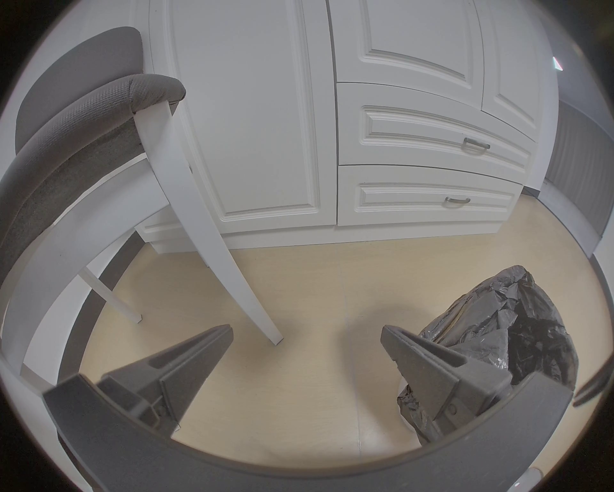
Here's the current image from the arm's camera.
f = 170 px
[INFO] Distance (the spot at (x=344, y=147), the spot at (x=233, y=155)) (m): 0.261
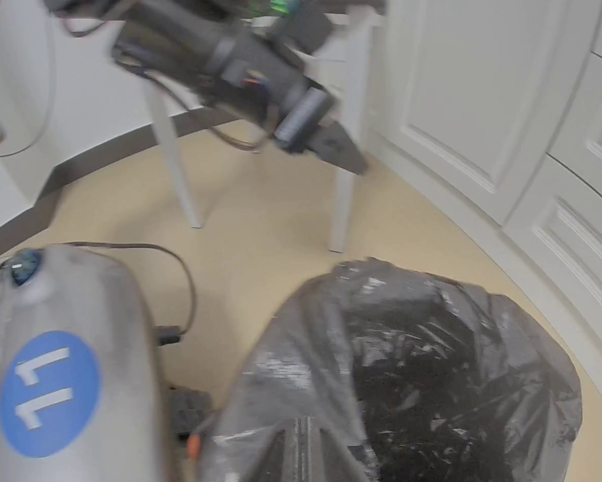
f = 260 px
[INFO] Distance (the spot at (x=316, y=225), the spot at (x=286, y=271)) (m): 0.145
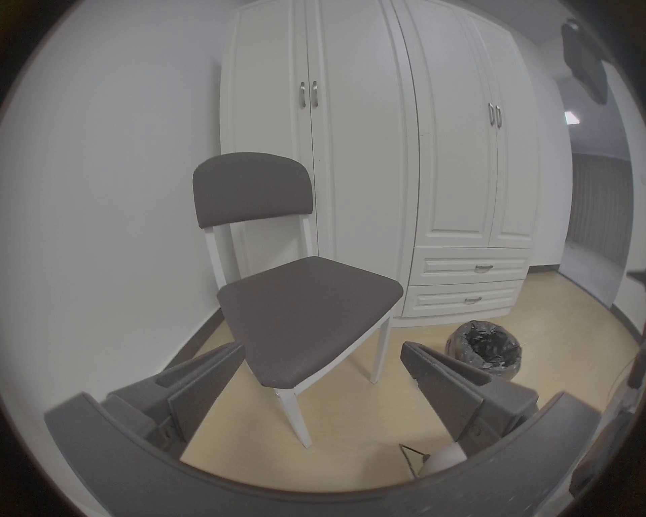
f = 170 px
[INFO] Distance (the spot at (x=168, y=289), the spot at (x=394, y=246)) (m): 0.966
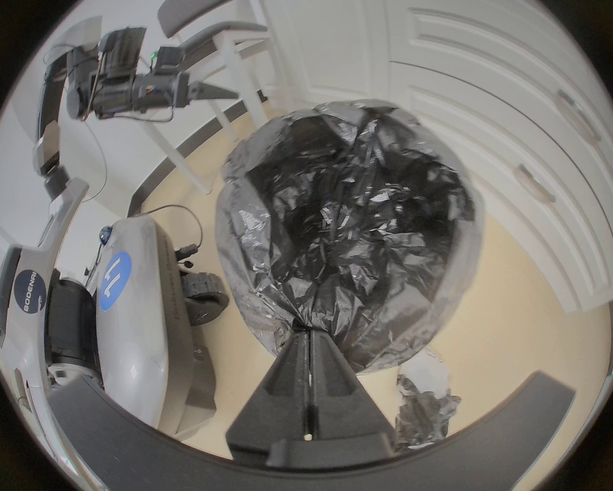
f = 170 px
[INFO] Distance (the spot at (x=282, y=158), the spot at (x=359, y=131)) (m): 0.083
